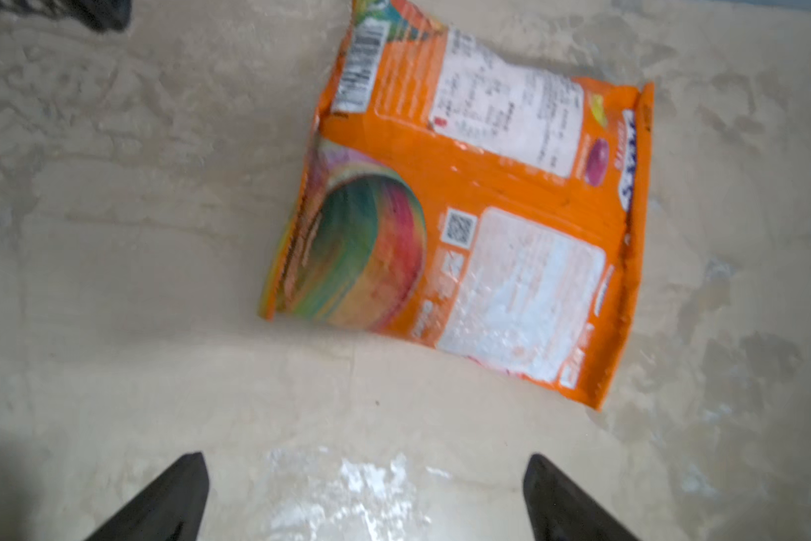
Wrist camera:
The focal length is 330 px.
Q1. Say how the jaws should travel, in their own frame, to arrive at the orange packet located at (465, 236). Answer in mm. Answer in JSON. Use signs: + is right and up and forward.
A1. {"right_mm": 40, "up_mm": 47, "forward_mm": 57}

